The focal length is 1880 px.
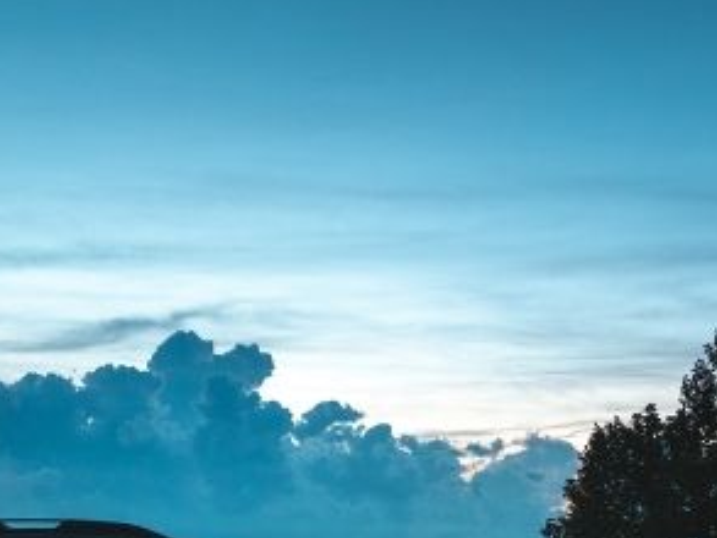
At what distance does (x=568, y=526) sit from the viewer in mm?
58502

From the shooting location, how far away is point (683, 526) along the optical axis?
189ft

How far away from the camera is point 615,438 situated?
59.6 meters

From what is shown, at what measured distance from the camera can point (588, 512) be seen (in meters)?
58.6

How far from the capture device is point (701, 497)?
2310 inches

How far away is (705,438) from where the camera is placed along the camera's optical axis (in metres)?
62.2

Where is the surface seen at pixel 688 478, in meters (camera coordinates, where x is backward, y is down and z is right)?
(-58.66, 6.47, 10.12)

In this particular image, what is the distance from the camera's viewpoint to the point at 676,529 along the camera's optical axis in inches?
2264

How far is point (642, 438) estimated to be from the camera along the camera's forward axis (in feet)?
195

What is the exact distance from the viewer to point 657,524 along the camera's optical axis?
57.5m
